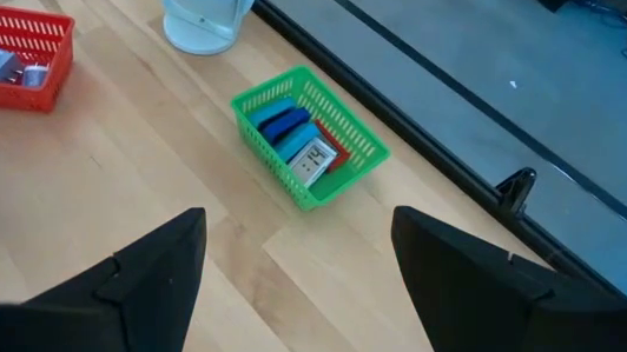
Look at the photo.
From fingertips to the green basket seen at [297, 84], what's the distance? No need to be exact. Answer: 38 centimeters away.
Tell me the gap between the fingertips and the blue block seen at [284, 104]. No need to be exact. Answer: 35 centimeters from the fingertips.
